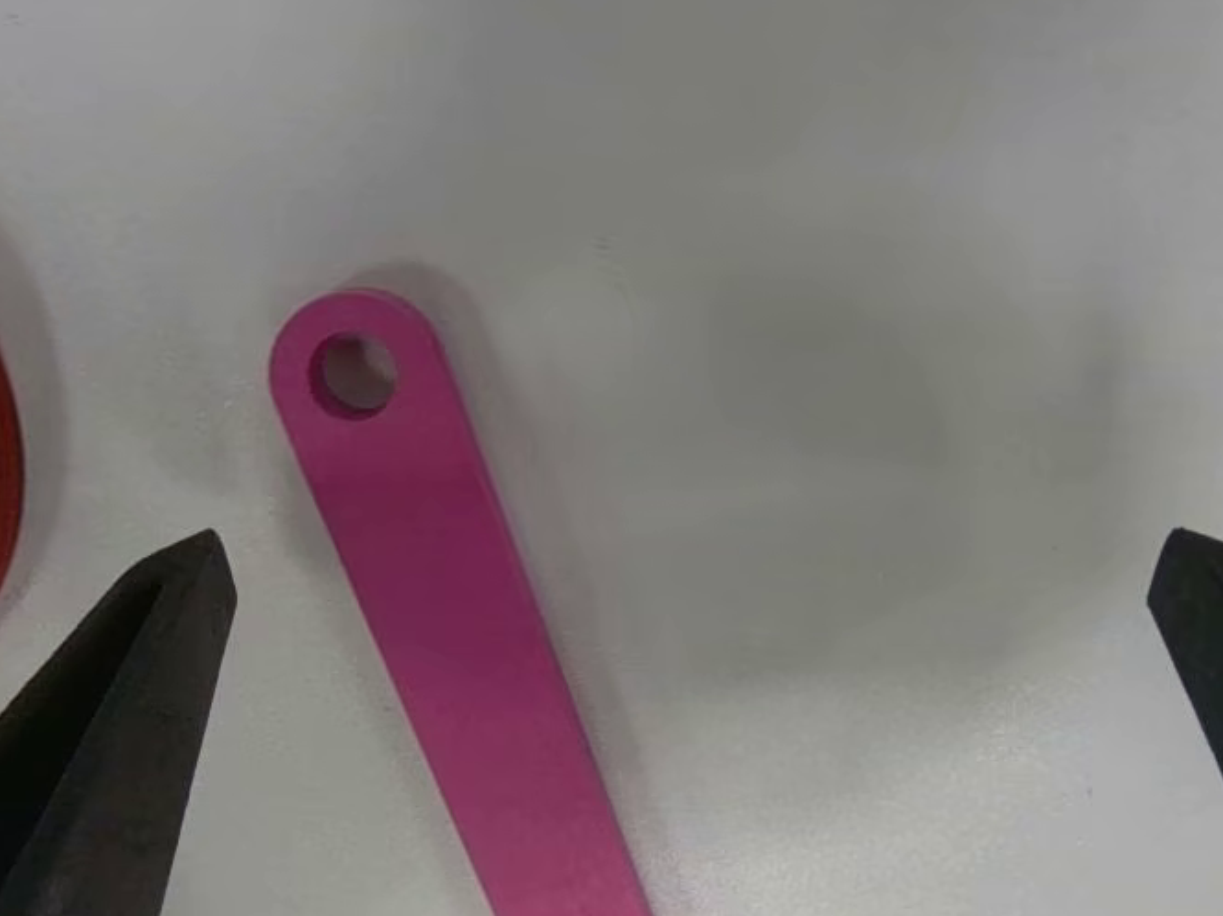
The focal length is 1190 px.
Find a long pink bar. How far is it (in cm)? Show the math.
Pixel: (396, 475)
Edges: (434, 777), (578, 719)
Apparent size = sqrt((578 - 434)**2 + (777 - 719)**2) = 155 px
Actual size ~ 1.8 cm
Depth = focal length * actual size / apparent size = 1190 * 1.8 / 155 = 13.8 cm
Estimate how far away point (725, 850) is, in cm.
15.4
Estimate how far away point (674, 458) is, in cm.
13.6
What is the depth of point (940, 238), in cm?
13.0
